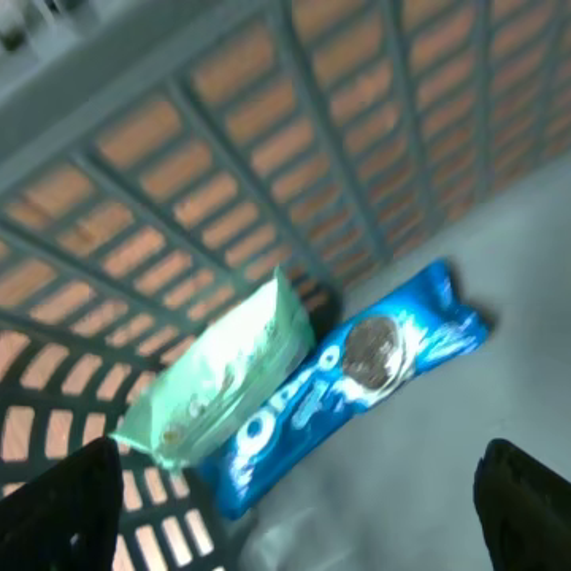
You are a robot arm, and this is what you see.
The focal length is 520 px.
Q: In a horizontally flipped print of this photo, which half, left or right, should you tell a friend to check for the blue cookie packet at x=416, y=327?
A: Left.
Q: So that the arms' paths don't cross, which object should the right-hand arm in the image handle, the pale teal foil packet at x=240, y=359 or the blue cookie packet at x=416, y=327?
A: The blue cookie packet.
